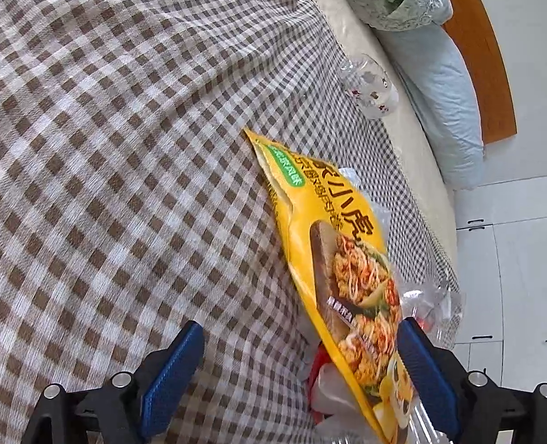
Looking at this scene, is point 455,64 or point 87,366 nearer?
point 87,366

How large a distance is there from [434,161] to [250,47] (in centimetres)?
106.3

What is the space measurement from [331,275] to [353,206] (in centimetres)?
5.4

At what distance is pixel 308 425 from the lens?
0.566ft

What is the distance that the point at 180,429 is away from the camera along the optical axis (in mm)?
96

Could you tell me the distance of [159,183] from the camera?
0.119 m

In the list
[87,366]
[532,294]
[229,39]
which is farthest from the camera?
[532,294]

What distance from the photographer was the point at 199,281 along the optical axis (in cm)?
12.7

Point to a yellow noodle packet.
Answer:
(340, 262)

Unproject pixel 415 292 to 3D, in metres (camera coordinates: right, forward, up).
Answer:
(0.135, 0.233, -0.066)

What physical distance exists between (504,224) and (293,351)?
198.5cm

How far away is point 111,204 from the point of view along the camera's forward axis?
10.0 cm

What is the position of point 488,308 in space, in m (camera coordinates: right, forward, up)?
(1.214, 1.163, -0.466)

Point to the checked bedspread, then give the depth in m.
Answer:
[79, 150], 0.091 m

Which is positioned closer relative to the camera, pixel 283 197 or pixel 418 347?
pixel 418 347

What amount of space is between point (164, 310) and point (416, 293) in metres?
0.223

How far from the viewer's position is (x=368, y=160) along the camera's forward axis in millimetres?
399

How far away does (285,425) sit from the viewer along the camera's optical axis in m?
0.151

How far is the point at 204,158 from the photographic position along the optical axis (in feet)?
0.464
